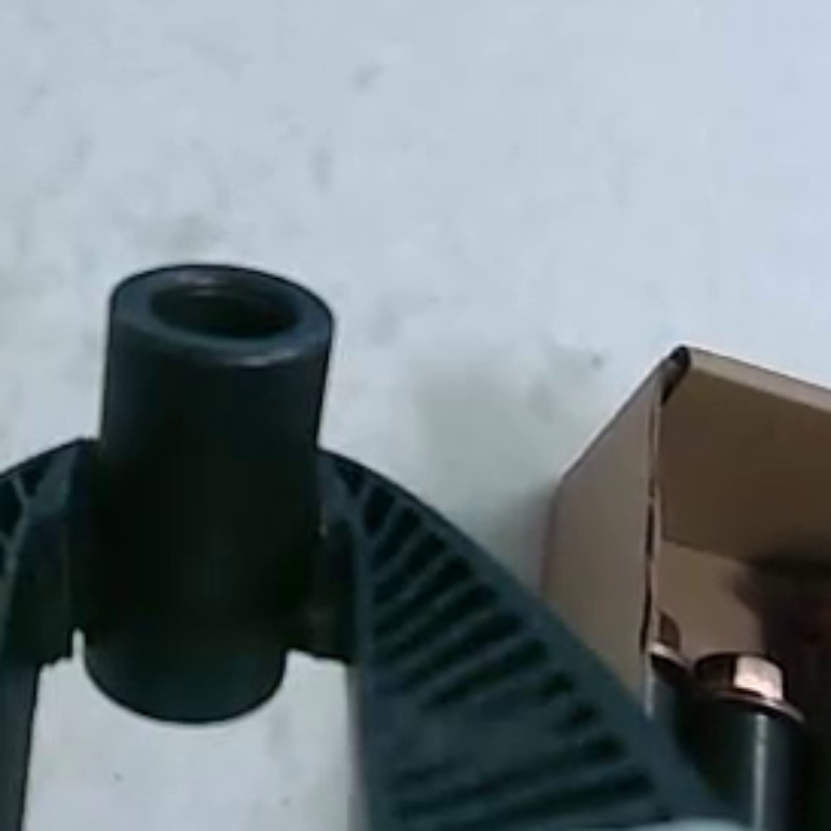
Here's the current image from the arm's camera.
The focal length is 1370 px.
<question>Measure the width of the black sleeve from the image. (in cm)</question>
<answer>2 centimeters</answer>
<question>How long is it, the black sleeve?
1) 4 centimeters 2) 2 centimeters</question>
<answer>1</answer>
